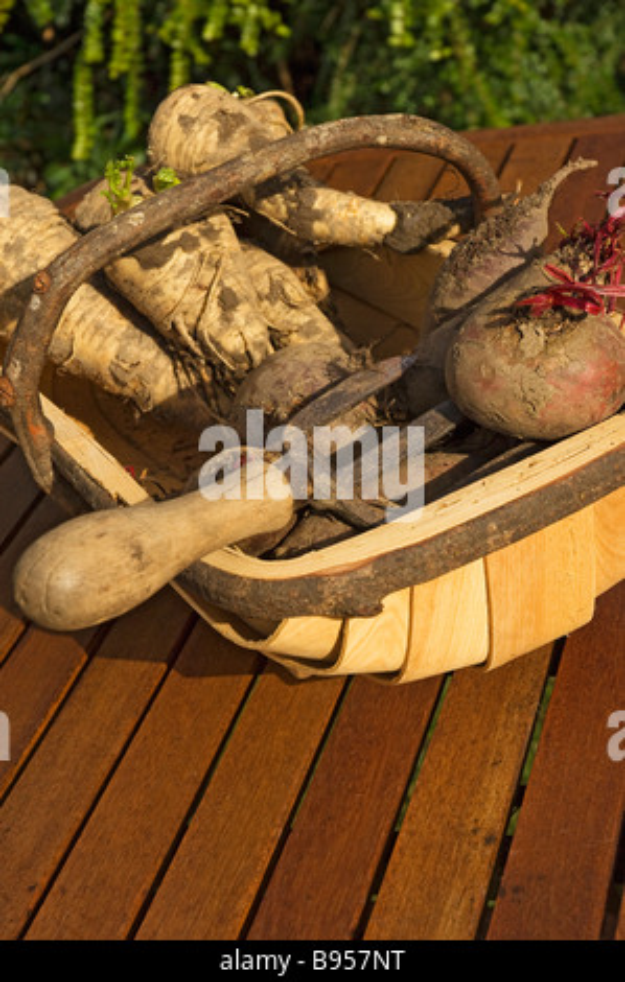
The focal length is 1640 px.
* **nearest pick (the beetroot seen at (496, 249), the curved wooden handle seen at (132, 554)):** The curved wooden handle.
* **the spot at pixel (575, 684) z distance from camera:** 31in.
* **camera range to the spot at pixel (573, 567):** 29in.
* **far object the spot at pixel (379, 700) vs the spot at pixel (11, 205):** The spot at pixel (11, 205).
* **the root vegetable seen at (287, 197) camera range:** 36in.
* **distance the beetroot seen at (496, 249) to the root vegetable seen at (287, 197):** 6in.
